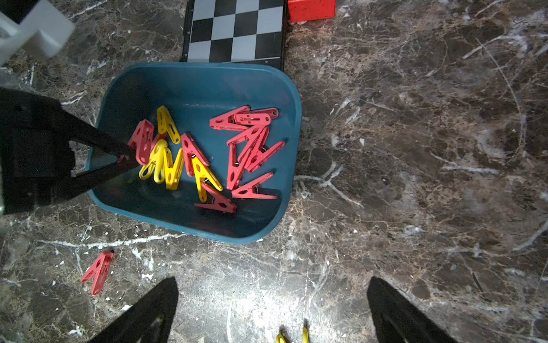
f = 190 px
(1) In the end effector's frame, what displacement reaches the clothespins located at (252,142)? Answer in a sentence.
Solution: Go 26 millimeters to the left, 15 millimeters up and 172 millimeters forward.
